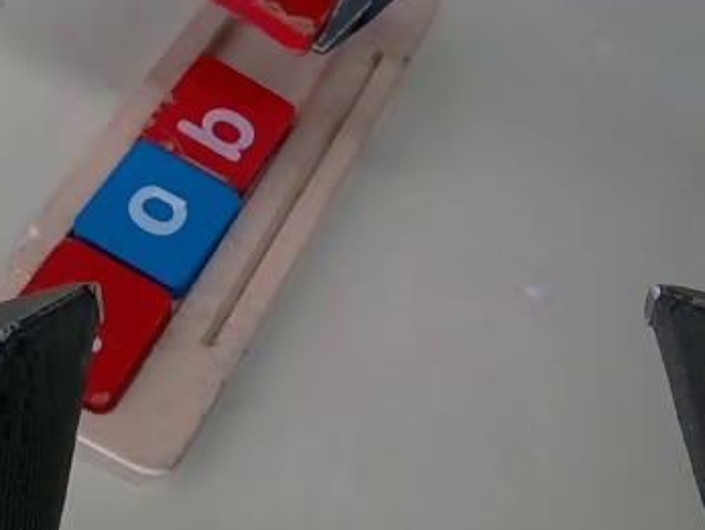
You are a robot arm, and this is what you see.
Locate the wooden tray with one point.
[273, 228]
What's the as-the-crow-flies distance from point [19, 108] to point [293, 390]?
They're about 100 mm apart.
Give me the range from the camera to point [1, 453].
It's roughly 69 mm from the lens.
